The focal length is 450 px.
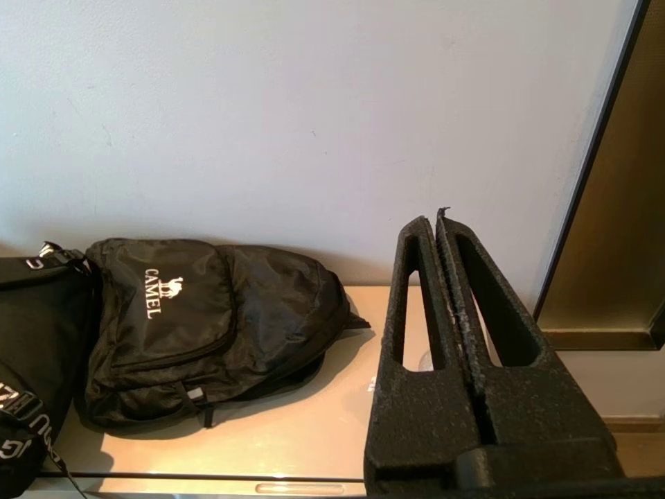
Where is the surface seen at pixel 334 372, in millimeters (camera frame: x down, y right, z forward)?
(204, 4, 740)

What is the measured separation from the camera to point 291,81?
0.599 m

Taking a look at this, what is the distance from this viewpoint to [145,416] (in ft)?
2.243

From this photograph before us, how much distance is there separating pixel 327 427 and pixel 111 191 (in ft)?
1.725

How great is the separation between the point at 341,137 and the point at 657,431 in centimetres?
164.4

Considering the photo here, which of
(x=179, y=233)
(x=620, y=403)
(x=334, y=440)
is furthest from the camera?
(x=620, y=403)

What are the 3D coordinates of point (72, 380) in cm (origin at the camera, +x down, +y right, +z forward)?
(19.2, -37.9, 68.3)

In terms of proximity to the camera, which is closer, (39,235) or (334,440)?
(334,440)

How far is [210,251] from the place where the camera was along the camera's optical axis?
78.9cm

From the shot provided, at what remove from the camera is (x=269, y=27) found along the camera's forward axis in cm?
55.2

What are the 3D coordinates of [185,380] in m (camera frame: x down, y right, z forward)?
(0.195, -0.215, 0.678)

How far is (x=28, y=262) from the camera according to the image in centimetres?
74.7

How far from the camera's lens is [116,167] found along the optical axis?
2.415 ft

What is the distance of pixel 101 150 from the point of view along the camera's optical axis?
71.4cm

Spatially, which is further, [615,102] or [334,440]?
[334,440]

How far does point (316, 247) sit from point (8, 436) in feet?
1.635

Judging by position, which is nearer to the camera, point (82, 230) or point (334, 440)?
point (334, 440)

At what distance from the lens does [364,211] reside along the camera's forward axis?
29.51 inches

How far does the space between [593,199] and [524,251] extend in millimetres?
151

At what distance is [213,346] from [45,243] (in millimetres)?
371

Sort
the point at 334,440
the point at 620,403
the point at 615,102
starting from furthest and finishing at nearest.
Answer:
the point at 620,403, the point at 334,440, the point at 615,102

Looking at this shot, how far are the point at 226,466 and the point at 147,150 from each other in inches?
19.33

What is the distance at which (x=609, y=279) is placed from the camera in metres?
0.865
